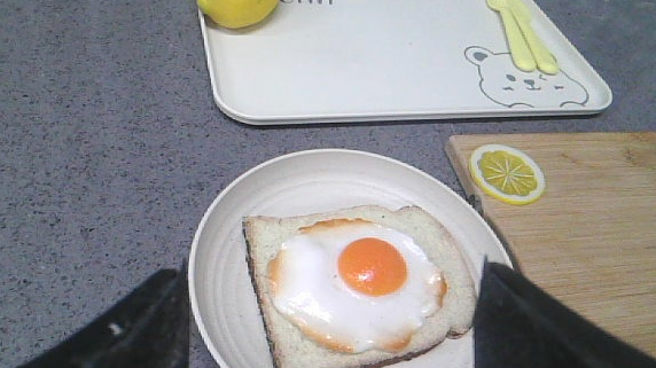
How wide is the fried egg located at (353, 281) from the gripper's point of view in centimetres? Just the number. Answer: 8.8
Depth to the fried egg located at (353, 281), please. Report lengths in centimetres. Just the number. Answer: 32.6
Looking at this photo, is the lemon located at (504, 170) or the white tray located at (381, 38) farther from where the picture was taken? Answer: white tray
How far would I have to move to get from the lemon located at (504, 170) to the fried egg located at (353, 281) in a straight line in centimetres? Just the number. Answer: 17.2
